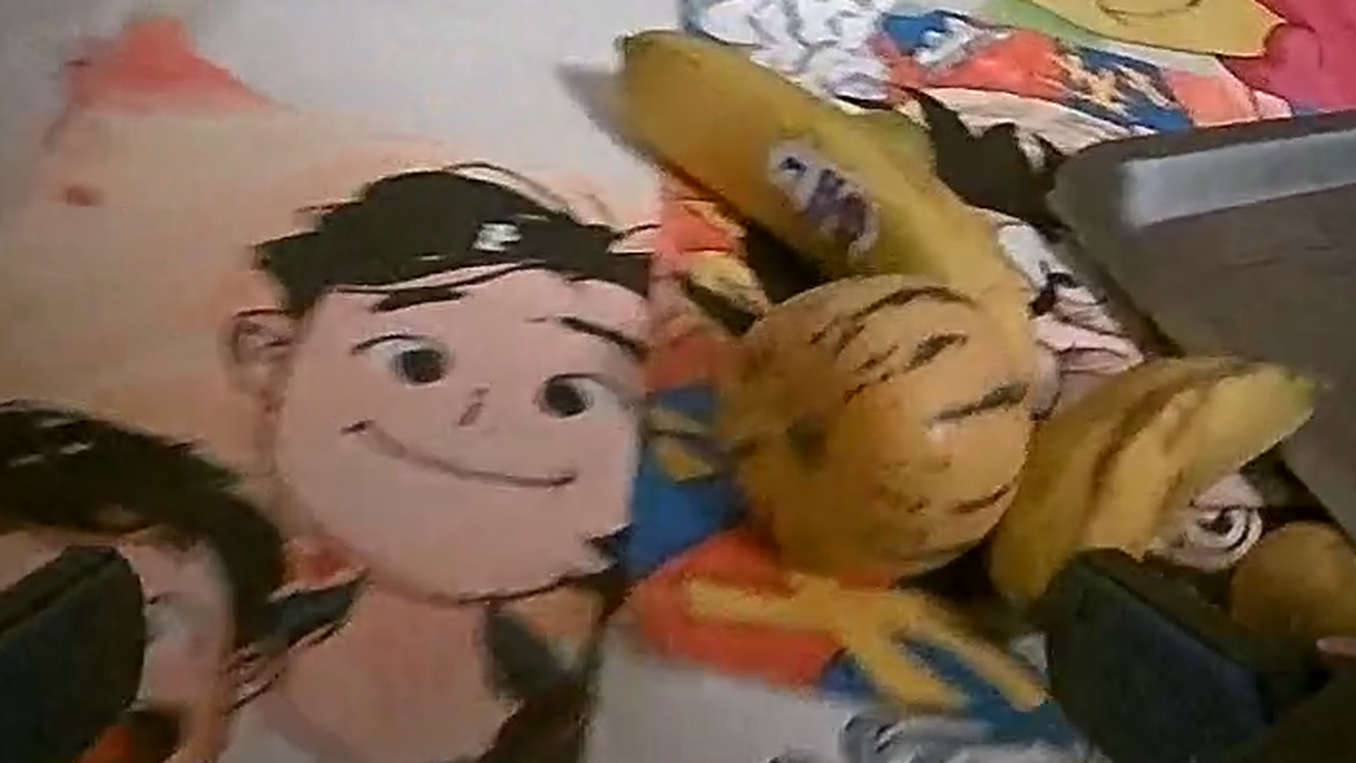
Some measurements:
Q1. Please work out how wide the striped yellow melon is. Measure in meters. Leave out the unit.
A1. 0.052

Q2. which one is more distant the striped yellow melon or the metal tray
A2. metal tray

